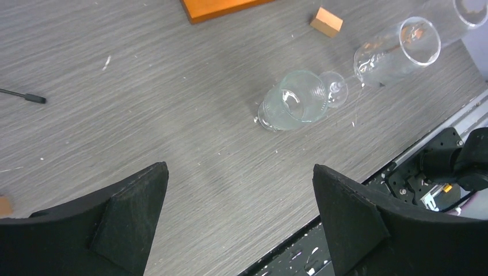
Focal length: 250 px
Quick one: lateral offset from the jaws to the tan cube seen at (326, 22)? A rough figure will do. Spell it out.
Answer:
Right: fifteen centimetres.
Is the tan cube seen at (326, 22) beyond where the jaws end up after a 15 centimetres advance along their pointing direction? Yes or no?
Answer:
Yes.
